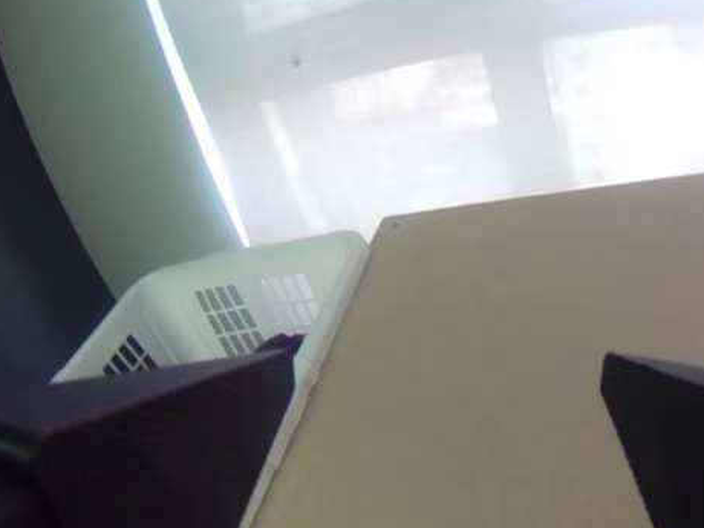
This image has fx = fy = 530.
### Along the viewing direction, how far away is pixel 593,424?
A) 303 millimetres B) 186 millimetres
A

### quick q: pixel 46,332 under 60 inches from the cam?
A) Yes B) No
A

